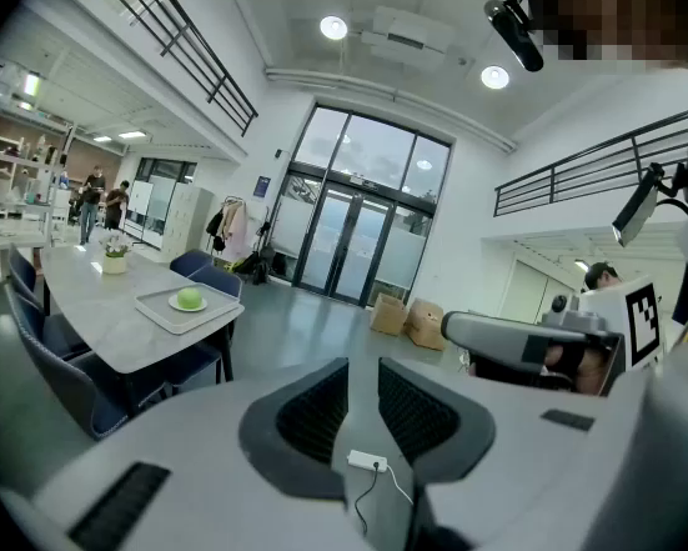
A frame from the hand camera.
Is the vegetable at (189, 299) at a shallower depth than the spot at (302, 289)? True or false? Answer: True
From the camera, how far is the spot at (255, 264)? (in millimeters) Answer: 3509 millimeters
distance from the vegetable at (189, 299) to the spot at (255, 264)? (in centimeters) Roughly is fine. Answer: 312 centimeters
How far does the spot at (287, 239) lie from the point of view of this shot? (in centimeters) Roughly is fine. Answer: 398 centimeters
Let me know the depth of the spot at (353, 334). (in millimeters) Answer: 2836 millimeters
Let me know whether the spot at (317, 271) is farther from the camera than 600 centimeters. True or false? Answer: False
